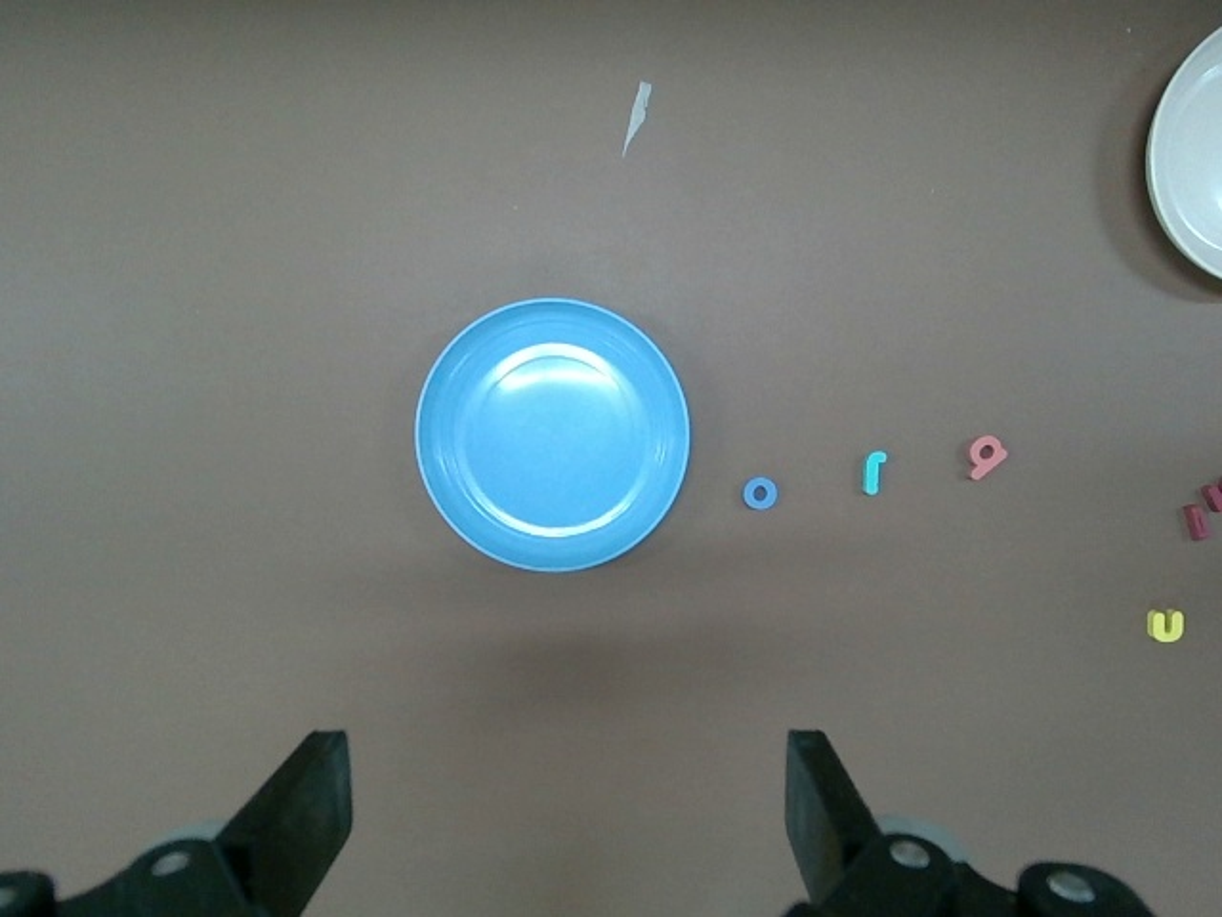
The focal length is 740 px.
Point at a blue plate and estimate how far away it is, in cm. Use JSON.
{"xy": [552, 436], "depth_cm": 55.3}
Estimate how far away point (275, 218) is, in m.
0.539
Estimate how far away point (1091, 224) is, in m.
0.546
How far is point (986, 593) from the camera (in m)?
0.571
